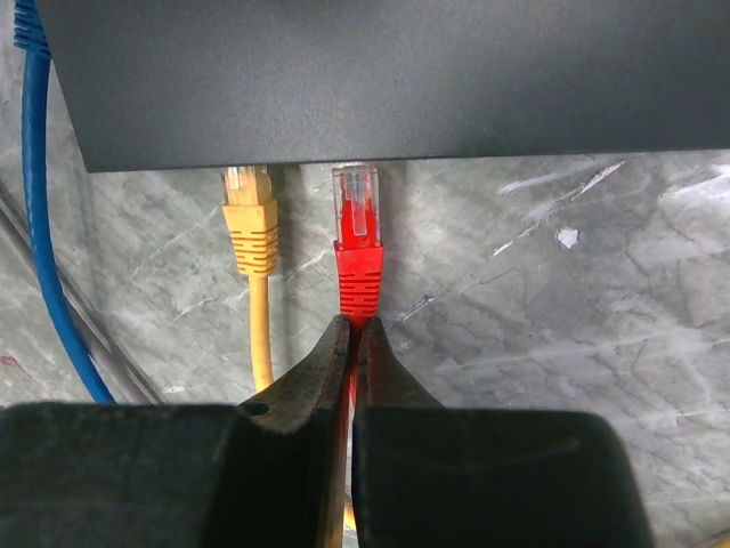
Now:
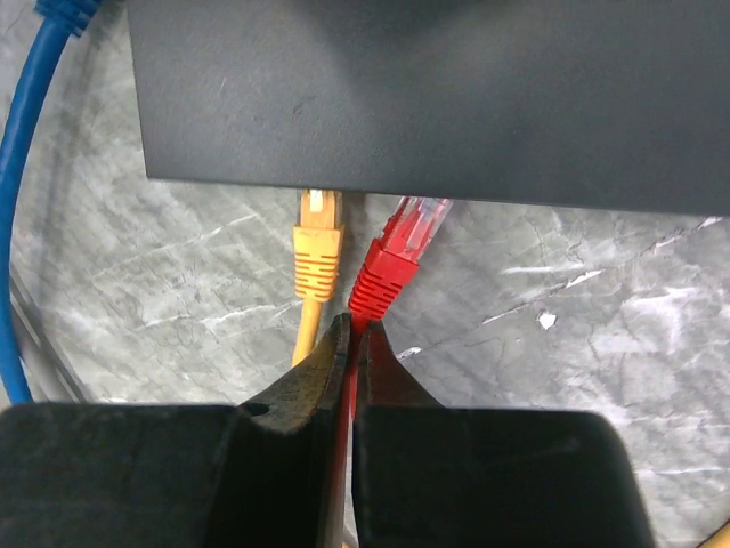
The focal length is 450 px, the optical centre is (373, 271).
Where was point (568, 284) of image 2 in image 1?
[582, 189]
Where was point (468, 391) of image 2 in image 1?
[497, 334]
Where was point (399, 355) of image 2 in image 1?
[413, 307]
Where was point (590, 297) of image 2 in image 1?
[614, 199]
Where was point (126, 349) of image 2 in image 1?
[171, 339]
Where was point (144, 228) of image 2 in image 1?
[156, 223]
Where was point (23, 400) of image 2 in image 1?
[101, 394]
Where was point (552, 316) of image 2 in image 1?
[573, 231]
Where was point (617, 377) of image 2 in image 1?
[677, 292]
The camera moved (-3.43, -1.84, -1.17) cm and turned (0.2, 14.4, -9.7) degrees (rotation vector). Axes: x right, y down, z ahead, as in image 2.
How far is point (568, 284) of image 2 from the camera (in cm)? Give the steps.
Same point in image 1: (582, 189)
Lens distortion: small
Corrected for the turn = (582, 189) rotated by (-0.2, -14.4, 9.7) degrees = (466, 222)
Shift in x = 466 - 568 = -102 px
Pixels from centre = 466 - 373 = 93 px
Depth = (focal length * move right - pixels from centre * move ahead) / shift = (450 * (-3.43) - 93 * (-1.17)) / (-102) = (-1543.5 - (-108.81)) / (-102) = -1434.69 / (-102) = 14.1 cm
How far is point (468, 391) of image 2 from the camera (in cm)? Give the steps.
Same point in image 1: (497, 334)
Lens distortion: small
Corrected for the turn = (497, 334) rotated by (-0.2, -14.4, 9.7) degrees = (369, 343)
Shift in x = 369 - 468 = -99 px
Pixels from centre = 369 - 373 = -4 px
Depth = (focal length * move right - pixels from centre * move ahead) / shift = (450 * (-3.43) - (-4) * (-1.17)) / (-99) = (-1543.5 - 4.68) / (-99) = -1548.18 / (-99) = 15.6 cm
